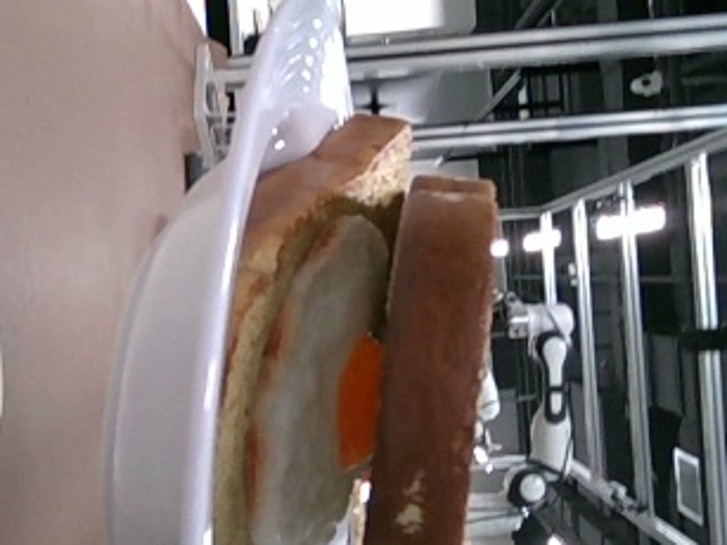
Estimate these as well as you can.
**Question:** Tell me the distance from the viewpoint to the fried-egg slice at pixel x=309, y=404.
**Answer:** 0.198m.

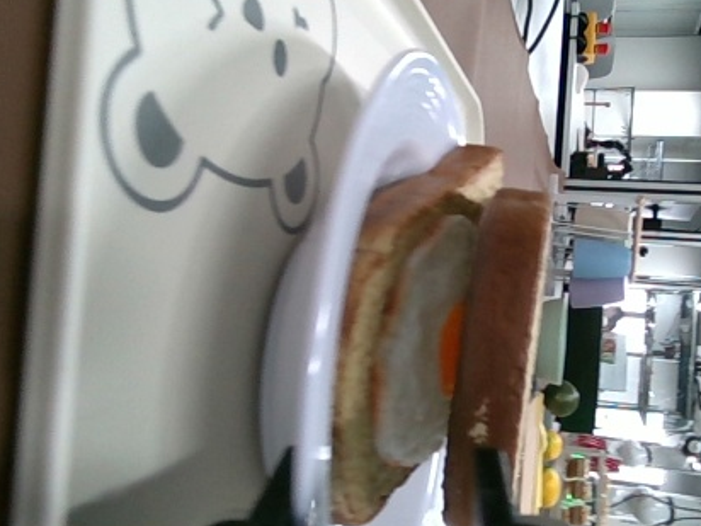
**Question:** Tell me the distance from the viewpoint to the point at x=354, y=68.
**Answer:** 0.258m.

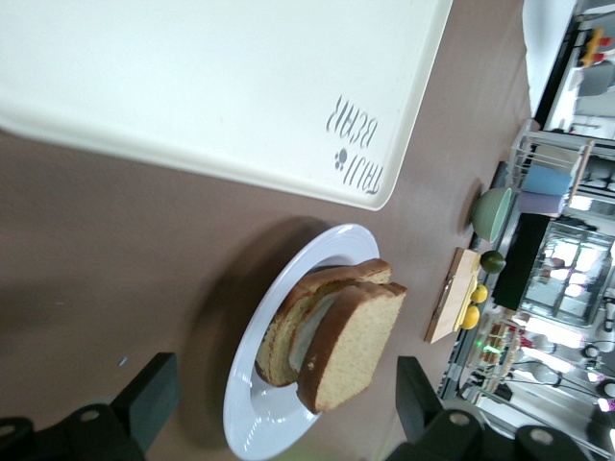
**Question:** Tell me the distance from the viewpoint to the point at x=226, y=185.
**Answer:** 0.235m.

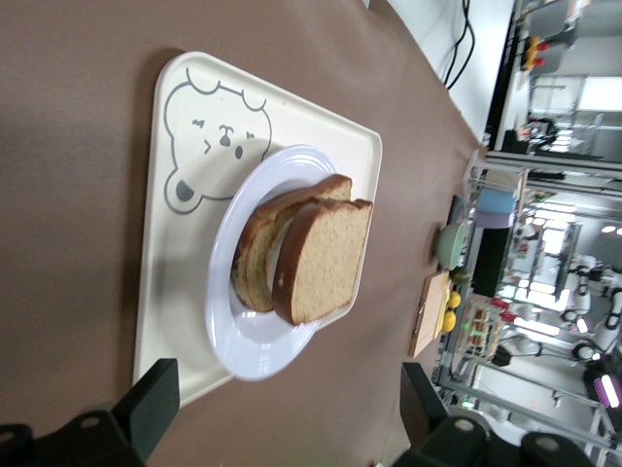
**Question:** Tell me the distance from the viewpoint to the plate at pixel x=247, y=340.
**Answer:** 0.344m.

